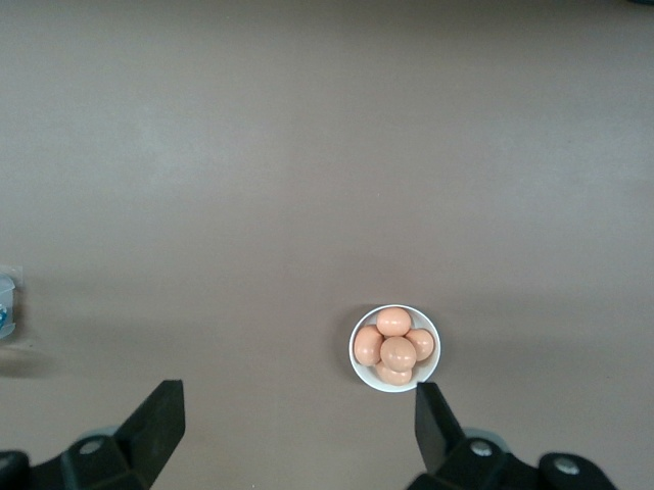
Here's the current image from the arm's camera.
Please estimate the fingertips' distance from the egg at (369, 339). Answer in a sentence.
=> The distance from the fingertips to the egg at (369, 339) is 14.3 inches.
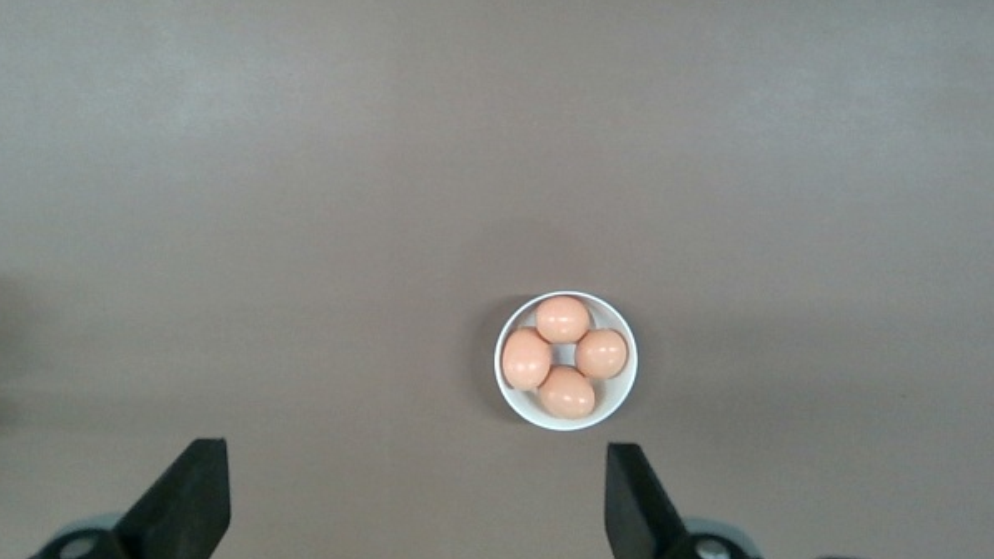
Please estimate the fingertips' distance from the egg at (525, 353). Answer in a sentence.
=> The distance from the fingertips to the egg at (525, 353) is 15.1 inches.
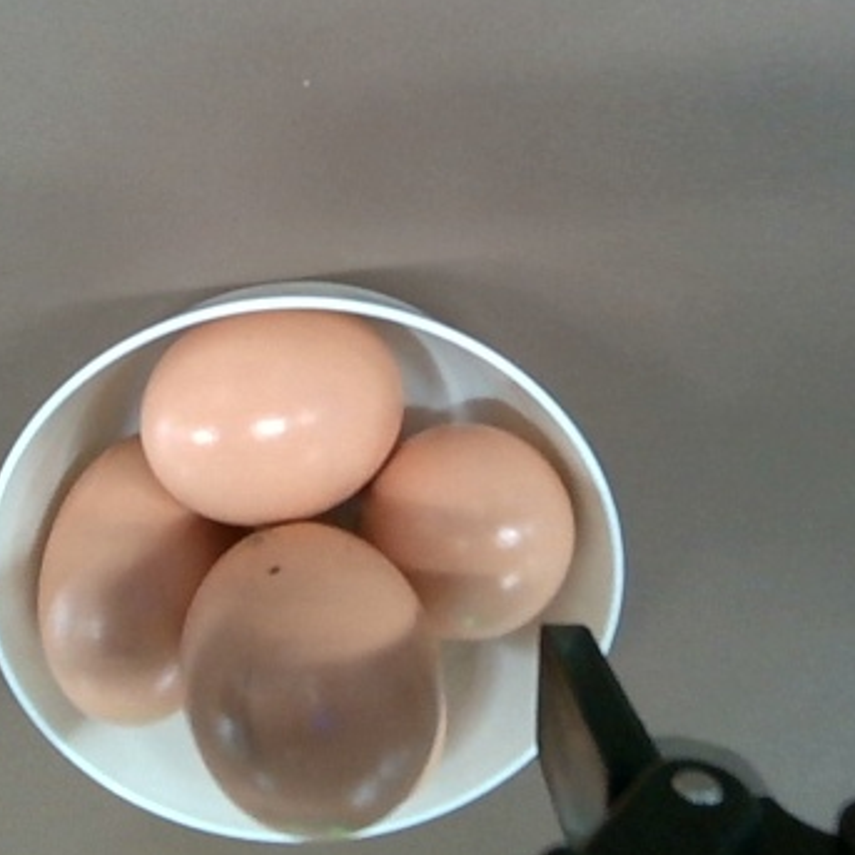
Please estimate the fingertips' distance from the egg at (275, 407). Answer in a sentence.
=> The distance from the fingertips to the egg at (275, 407) is 1.6 inches.
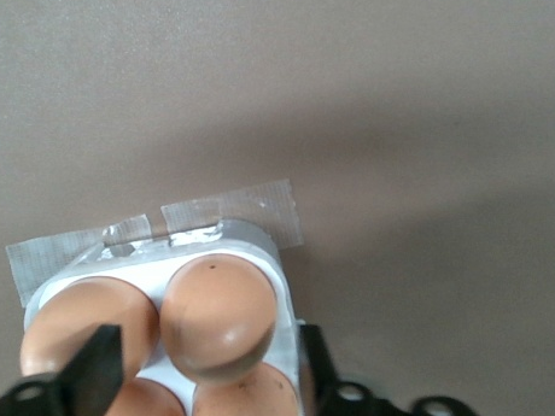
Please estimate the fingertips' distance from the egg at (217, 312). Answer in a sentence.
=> The distance from the fingertips to the egg at (217, 312) is 0.7 inches.
